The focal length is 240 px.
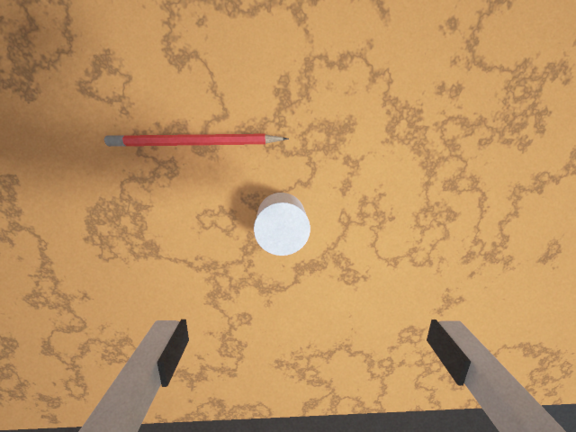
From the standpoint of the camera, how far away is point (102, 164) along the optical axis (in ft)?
0.685

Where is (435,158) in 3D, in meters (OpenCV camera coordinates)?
(0.133, -0.051, 0.219)

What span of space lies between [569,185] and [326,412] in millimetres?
362

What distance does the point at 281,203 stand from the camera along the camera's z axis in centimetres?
18.5

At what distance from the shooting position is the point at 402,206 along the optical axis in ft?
0.759

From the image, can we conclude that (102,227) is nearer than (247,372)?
Yes

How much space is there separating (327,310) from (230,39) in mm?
263

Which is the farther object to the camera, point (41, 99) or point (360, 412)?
point (360, 412)

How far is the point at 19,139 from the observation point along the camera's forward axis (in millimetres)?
200

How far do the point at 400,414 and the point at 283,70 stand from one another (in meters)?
0.698

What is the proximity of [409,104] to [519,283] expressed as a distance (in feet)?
0.751

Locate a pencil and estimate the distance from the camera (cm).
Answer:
(191,139), 19.8 cm

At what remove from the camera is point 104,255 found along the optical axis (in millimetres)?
233

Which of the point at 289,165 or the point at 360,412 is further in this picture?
the point at 360,412

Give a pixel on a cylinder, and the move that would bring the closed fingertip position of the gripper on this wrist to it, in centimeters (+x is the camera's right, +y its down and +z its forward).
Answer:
(282, 224), offset (-1.2, -3.5, 10.1)

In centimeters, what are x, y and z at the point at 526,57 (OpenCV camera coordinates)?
(19.4, -12.9, 19.8)

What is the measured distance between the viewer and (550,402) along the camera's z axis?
32.0 cm

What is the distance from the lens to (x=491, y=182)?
8.98 inches

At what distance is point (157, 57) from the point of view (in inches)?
7.37
